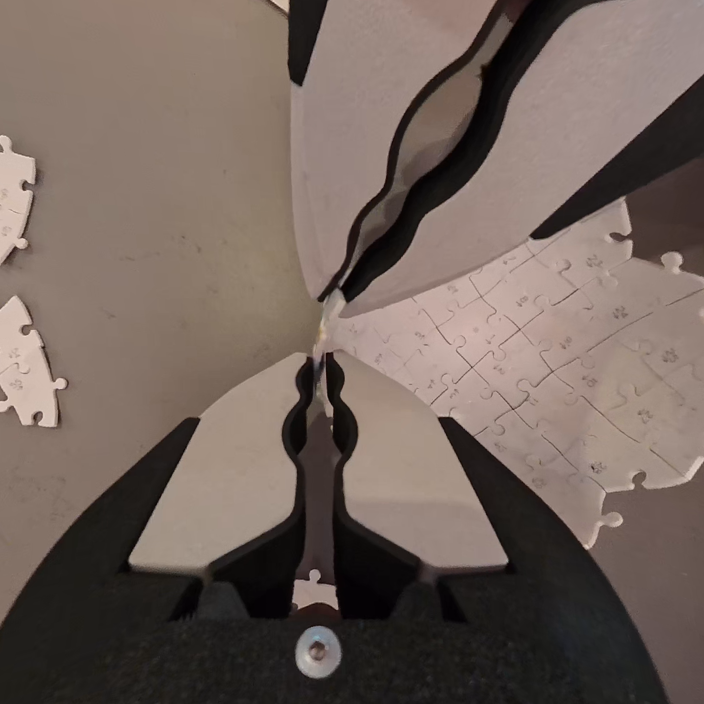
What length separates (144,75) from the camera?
21.4 centimetres

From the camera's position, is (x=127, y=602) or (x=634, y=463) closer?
(x=127, y=602)

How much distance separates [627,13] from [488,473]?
0.263 ft

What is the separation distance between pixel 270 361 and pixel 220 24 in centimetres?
18.7

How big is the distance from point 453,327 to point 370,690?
0.529 feet

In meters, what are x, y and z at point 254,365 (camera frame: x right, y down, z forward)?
(-0.051, 0.008, 0.196)

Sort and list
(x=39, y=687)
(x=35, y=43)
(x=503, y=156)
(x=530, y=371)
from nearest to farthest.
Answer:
(x=39, y=687) → (x=503, y=156) → (x=530, y=371) → (x=35, y=43)

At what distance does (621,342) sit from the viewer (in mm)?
156

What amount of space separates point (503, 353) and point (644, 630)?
0.160 meters

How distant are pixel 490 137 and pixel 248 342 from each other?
0.146 meters

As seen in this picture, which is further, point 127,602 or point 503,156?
point 503,156

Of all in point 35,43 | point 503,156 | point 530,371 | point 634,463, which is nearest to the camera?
point 503,156

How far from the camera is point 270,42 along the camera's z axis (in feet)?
0.735

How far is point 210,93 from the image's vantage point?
216 mm

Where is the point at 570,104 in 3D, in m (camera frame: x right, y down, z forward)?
(0.039, -0.044, 0.077)

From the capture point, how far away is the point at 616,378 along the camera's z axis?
0.156 meters

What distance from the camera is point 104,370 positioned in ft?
0.617

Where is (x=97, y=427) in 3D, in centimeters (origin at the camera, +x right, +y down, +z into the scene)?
(-12.9, 3.9, 18.3)

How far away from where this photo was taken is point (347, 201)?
0.095 m

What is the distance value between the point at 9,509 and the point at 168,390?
0.097m

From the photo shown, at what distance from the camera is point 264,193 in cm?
21.1

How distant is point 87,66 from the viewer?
0.695 ft

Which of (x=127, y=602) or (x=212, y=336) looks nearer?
(x=127, y=602)
